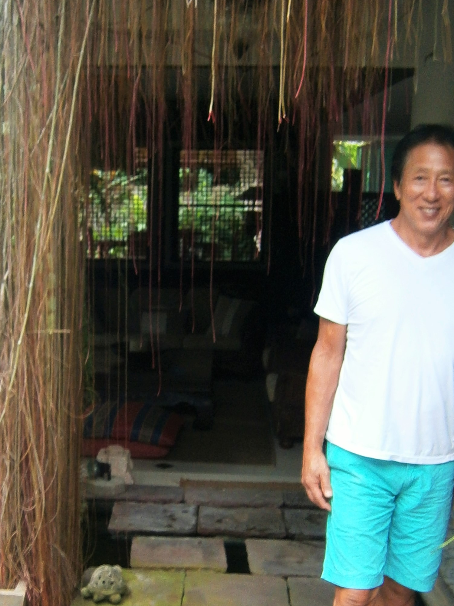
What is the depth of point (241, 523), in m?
4.709
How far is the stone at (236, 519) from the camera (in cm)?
473.9
